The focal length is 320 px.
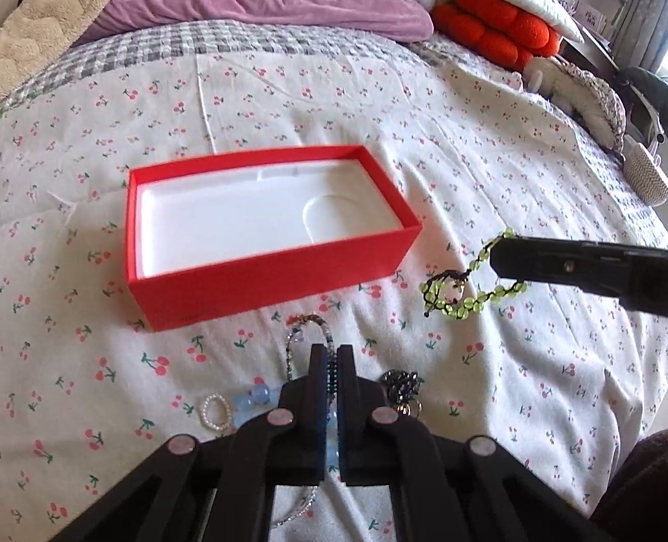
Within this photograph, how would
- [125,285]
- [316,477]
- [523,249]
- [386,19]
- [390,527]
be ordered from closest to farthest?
[316,477]
[523,249]
[390,527]
[125,285]
[386,19]

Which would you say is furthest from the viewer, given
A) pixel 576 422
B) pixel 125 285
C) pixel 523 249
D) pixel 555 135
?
pixel 555 135

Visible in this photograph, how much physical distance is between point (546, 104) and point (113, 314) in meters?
0.779

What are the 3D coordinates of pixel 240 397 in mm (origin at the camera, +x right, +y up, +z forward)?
(-55, -74, 169)

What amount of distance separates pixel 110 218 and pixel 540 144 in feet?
1.952

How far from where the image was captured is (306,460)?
0.068 metres

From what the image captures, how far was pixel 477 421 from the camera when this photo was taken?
0.179 meters

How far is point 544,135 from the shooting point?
1.359 ft

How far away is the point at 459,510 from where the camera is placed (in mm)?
45

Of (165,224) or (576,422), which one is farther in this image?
(576,422)

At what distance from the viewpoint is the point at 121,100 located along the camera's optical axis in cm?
25.4

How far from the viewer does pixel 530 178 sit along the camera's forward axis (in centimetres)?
37.7

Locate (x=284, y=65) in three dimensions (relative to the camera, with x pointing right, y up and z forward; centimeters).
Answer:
(-6.2, 26.3, 34.0)

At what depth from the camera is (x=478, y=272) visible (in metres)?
0.262

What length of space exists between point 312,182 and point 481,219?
0.190 m

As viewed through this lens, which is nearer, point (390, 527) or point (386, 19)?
point (390, 527)

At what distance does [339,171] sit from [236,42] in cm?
29.4

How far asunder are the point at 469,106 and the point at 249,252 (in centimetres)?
46.6

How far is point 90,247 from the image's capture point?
179 mm

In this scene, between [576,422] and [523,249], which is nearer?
[523,249]

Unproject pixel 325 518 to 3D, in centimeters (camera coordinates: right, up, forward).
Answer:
(-0.4, -13.9, 13.9)

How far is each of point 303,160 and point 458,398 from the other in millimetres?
205

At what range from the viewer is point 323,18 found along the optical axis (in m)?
0.486
